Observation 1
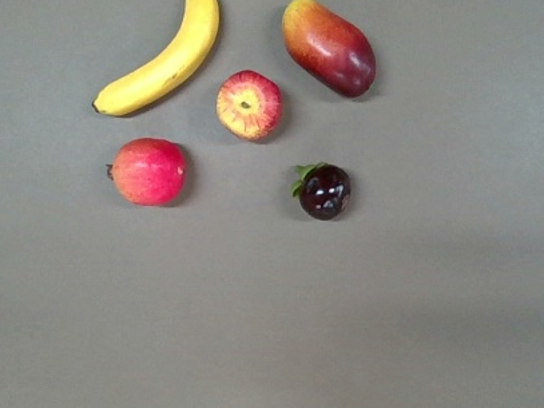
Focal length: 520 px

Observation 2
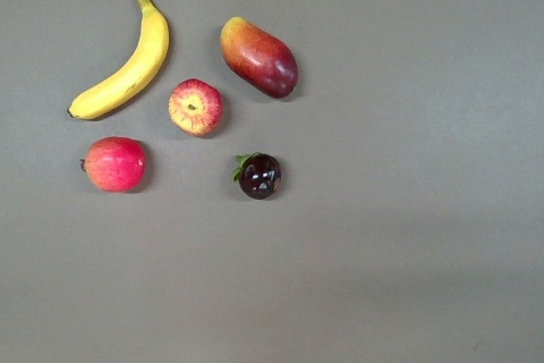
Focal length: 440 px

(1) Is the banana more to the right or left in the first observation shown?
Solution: left
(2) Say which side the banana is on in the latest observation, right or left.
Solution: left
